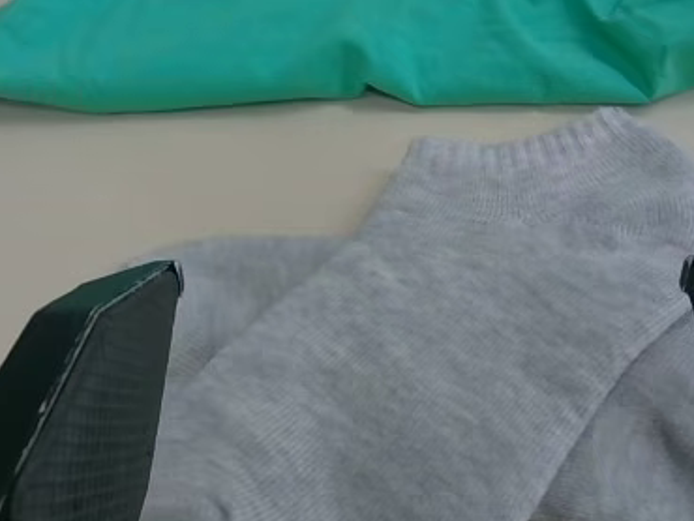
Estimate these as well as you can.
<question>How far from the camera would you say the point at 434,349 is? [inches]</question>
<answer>6.8 inches.</answer>
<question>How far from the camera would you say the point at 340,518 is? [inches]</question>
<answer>5.9 inches.</answer>
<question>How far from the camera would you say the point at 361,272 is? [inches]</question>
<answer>7.7 inches.</answer>
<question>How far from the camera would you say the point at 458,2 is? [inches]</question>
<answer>10.9 inches.</answer>
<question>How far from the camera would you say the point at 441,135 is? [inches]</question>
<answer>9.8 inches.</answer>
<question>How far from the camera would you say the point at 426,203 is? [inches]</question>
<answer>8.6 inches.</answer>
